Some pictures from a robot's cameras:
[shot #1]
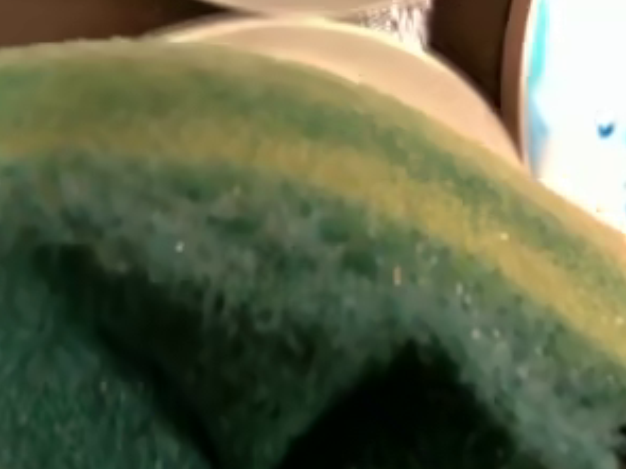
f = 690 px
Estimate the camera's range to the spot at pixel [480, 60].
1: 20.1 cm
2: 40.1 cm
1
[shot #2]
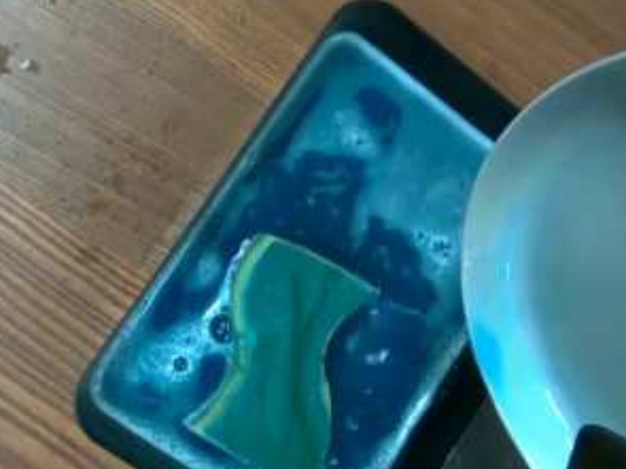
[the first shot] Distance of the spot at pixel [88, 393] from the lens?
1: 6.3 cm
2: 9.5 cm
1
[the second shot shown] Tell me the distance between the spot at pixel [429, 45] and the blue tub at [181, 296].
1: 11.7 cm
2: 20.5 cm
2
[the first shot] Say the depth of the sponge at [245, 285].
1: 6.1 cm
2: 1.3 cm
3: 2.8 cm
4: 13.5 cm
1
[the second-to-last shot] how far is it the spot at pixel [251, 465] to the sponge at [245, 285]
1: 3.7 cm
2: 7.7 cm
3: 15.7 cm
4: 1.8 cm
4
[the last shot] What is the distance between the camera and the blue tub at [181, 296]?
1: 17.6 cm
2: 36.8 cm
2
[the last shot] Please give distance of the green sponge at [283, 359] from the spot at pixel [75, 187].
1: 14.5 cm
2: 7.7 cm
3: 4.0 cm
1
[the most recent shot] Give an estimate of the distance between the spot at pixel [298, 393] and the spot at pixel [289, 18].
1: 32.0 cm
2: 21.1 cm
2
